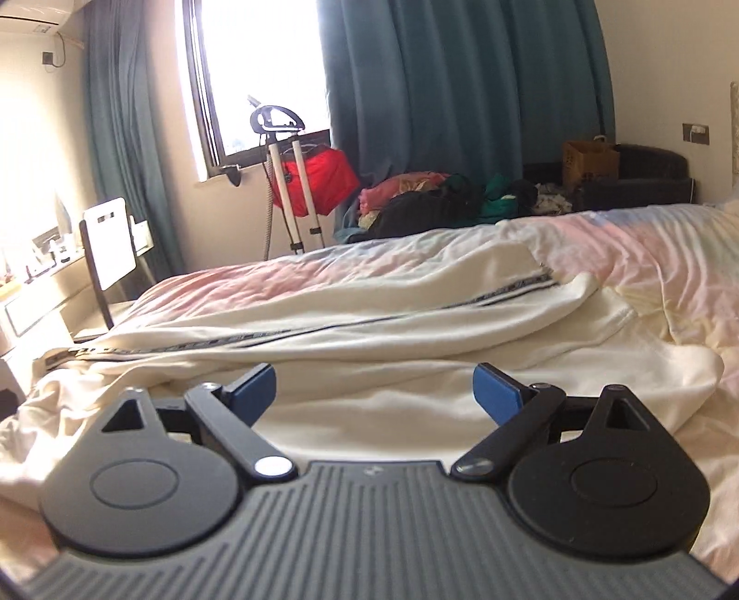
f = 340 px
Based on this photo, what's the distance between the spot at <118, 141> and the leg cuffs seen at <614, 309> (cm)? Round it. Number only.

226

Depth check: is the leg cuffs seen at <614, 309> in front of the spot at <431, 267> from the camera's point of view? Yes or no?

yes

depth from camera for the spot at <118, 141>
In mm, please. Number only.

1439

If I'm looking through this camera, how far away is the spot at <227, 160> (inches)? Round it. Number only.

69

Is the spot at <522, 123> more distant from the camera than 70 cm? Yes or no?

yes

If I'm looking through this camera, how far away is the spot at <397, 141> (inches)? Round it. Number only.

61

